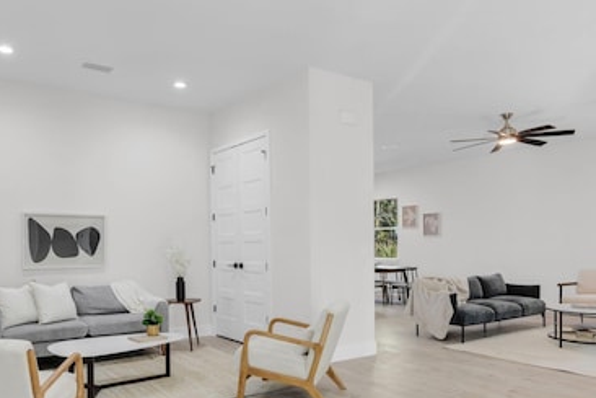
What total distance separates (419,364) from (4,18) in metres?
5.02

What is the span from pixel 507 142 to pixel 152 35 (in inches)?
195

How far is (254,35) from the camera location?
172 inches

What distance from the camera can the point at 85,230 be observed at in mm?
5523

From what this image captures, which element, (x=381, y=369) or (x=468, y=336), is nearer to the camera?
(x=381, y=369)

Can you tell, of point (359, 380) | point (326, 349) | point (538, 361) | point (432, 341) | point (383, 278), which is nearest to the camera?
point (326, 349)

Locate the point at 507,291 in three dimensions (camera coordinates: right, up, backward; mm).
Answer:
(3348, -1535, -8058)

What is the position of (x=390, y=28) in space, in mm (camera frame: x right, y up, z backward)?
(751, 1414, -4379)

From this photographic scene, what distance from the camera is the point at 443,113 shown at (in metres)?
7.11

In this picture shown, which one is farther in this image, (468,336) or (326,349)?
(468,336)

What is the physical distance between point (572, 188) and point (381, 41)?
6.04 metres

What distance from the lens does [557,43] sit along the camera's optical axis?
484 cm

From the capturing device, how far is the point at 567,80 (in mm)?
5845

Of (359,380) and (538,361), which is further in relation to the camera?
(538,361)

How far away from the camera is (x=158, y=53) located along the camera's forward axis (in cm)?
465

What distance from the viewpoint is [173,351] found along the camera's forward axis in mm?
5378

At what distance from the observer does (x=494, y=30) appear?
4.50m

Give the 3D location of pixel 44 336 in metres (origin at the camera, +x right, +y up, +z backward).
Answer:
(-2.47, -1.34, -4.29)

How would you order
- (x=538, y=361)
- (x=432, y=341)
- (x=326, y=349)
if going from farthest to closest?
(x=432, y=341), (x=538, y=361), (x=326, y=349)

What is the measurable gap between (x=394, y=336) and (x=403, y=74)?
338 cm

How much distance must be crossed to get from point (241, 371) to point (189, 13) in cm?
290

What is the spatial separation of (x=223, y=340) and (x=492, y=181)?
259 inches

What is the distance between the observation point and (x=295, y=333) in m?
4.82
